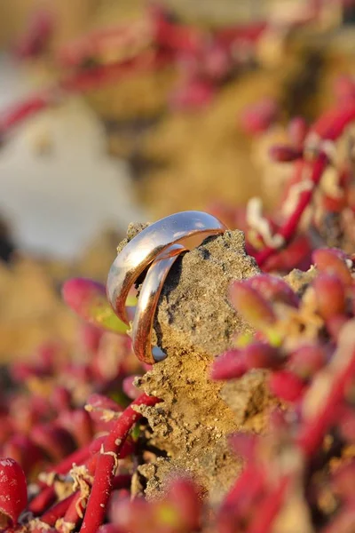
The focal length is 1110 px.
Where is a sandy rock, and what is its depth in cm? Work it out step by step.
Location: (190, 363)
Opposite edges: (155, 497), (209, 238)
Apparent size = √((209 − 155)² + (497 − 238)²) = 265 px
True size ≈ 3.8 cm
Depth = focal length × true size / apparent size = 1110 × 3.8 / 265 = 15.9 cm
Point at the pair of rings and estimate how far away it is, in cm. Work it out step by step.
Location: (157, 265)
Opposite edges: (134, 352), (184, 211)
Apparent size = √((184 − 134)² + (352 − 211)²) = 150 px
True size ≈ 2.1 cm
Depth = focal length × true size / apparent size = 1110 × 2.1 / 150 = 15.5 cm
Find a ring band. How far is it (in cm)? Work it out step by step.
Location: (151, 305)
Opposite edges: (139, 359), (169, 246)
Apparent size = √((169 − 139)² + (359 − 246)²) = 117 px
True size ≈ 1.7 cm
Depth = focal length × true size / apparent size = 1110 × 1.7 / 117 = 16.1 cm
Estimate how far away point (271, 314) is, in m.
0.14
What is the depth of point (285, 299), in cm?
14.6
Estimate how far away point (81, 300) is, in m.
0.18
